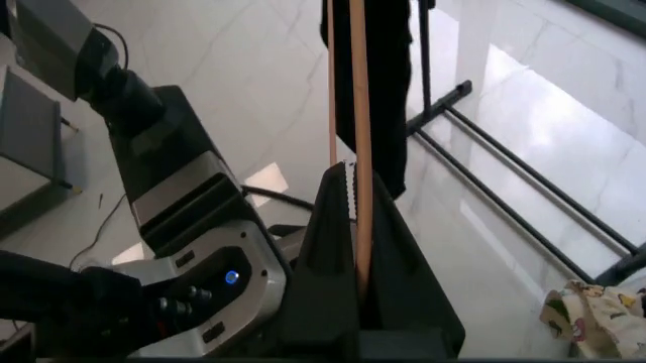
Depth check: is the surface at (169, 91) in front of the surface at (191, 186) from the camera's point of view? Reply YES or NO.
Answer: NO
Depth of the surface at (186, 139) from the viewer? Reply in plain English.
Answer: Seen from the camera, the surface at (186, 139) lies at a depth of 0.511 meters.
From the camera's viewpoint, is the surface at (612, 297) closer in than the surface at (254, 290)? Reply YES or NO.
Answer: NO
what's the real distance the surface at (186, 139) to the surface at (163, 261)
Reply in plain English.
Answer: In the real scene, the surface at (186, 139) and the surface at (163, 261) are separated by 0.193 meters, point to point.
